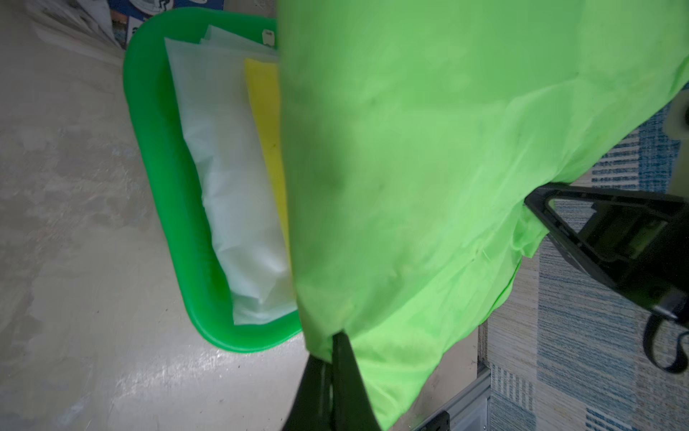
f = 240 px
Camera-to-bright green basket near (156, 156) range?
Options: 24.1 centimetres | 11.7 centimetres | 34.6 centimetres | 16.8 centimetres
Answer: 16.8 centimetres
So how far away from us is the surface at (339, 324) in this picture?
Options: 5.6 centimetres | 8.8 centimetres
Answer: 8.8 centimetres
The surface at (170, 132) is how far from the camera?
Options: 18.0 centimetres | 8.2 centimetres | 3.8 centimetres | 39.2 centimetres
Answer: 18.0 centimetres
When you look at this picture and think about how far things are from the camera, which would you say is nearer, the surface at (328, 331) or the surface at (77, 339)?
Options: the surface at (328, 331) | the surface at (77, 339)
Answer: the surface at (328, 331)
Estimate the true distance between the surface at (339, 324) and the bright green basket near (156, 156).
Options: 16.7 centimetres | 28.5 centimetres
Answer: 16.7 centimetres
Is the surface at (475, 371) located more distant from the camera compared to the surface at (150, 165)?
Options: No | Yes
Answer: Yes
